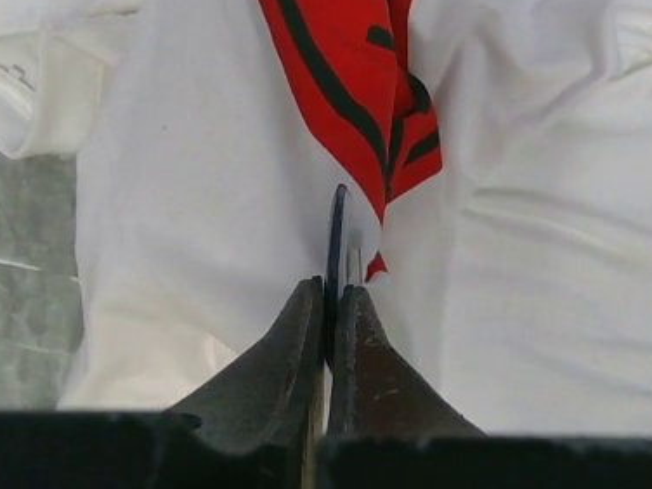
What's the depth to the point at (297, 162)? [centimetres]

approximately 17.9 cm

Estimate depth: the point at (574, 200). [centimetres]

approximately 29.7 cm

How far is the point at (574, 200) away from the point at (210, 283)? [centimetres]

approximately 18.2 cm

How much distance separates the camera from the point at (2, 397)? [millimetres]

approximately 323 mm

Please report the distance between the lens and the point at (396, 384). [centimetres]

approximately 9.1 cm

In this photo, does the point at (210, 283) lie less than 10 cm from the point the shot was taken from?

no

